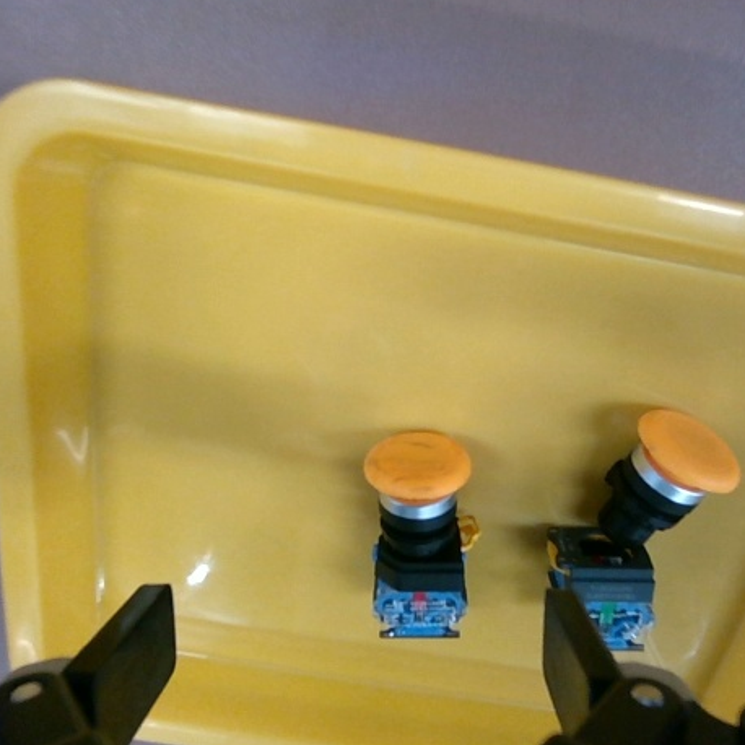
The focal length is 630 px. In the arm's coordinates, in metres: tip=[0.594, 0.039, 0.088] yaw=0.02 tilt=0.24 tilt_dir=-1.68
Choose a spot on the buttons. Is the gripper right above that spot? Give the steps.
Buttons: at (420, 571)
Going straight down, the gripper lands at: (379, 490)
Offset right in the image ≈ 0.014 m
Offset up in the image ≈ -0.036 m
Image right, in the arm's axes = (cos(yaw), sin(yaw)) = (cos(0.02), sin(0.02)) = (1.000, 0.020)
Image up, in the arm's axes = (-sin(yaw), cos(yaw)) = (-0.020, 1.000)
Move = offset right · image right + offset up · image up = 0.014 · (1.000, 0.020) + (-0.036) · (-0.020, 1.000) = (0.015, -0.036) m
New position = tip + move = (0.594, 0.039) + (0.015, -0.036) = (0.609, 0.003) m
Distance to move = √(0.015² + (-0.036)²) = 0.039 m
Lined up (within 0.02 m)? 0.039 ≥ 0.02, so no
